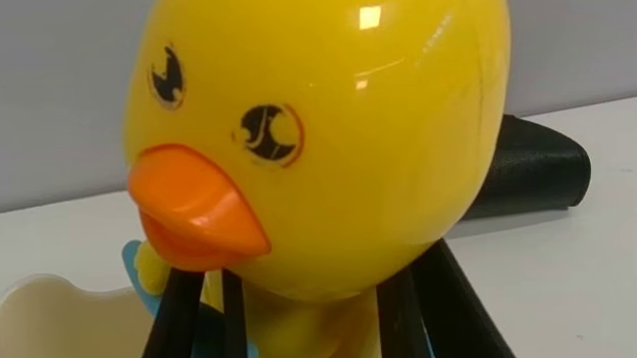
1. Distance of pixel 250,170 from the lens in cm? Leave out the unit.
8.6
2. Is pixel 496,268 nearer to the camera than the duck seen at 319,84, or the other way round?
duck seen at 319,84
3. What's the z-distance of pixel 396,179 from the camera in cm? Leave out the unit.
8.7
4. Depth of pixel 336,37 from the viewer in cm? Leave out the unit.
8.1
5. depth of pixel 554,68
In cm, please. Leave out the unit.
38.0
